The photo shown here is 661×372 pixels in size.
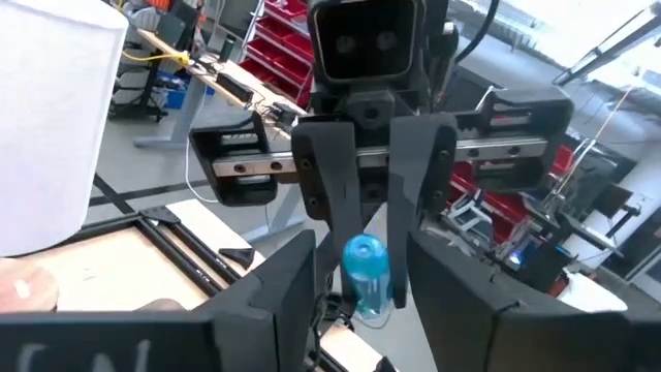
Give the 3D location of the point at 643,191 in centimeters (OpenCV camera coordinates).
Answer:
(377.0, 3.0, 401.4)

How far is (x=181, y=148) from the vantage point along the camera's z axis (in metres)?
3.022

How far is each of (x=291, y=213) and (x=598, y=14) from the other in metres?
4.055

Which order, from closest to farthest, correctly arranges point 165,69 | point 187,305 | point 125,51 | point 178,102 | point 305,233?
1. point 305,233
2. point 187,305
3. point 125,51
4. point 165,69
5. point 178,102

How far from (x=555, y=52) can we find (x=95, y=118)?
5302 millimetres

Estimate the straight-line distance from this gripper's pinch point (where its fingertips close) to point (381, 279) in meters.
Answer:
0.013

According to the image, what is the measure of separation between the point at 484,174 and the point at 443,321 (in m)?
0.125

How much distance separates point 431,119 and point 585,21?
16.695 ft

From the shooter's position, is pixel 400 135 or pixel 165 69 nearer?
pixel 400 135

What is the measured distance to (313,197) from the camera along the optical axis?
0.172 m

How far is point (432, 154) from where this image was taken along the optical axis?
0.506 feet

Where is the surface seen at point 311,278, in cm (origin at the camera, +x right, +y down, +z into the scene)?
(-0.6, 2.4, 9.2)

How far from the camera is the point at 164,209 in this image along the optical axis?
0.742 meters

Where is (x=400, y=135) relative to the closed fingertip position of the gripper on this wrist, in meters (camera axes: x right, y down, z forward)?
(0.020, -0.043, 0.038)

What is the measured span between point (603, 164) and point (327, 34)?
5.050 meters

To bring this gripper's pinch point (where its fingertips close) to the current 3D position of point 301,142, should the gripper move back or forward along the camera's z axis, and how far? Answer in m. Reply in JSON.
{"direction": "forward", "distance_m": 0.045}

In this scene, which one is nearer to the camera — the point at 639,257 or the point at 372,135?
the point at 372,135

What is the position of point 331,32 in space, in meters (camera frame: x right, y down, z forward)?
(-0.001, -0.071, 0.151)

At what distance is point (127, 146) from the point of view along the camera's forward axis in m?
2.634

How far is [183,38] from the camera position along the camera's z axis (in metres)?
2.376

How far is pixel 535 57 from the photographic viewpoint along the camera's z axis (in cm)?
444.1

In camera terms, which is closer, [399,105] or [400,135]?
[400,135]

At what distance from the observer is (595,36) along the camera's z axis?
3625 mm

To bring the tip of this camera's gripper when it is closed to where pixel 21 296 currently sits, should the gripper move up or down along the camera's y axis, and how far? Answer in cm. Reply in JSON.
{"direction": "down", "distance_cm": 12.1}

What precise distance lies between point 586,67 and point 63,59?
5067 mm

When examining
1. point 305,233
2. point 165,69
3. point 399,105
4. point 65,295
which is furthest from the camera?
point 165,69

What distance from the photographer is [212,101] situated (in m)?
3.148
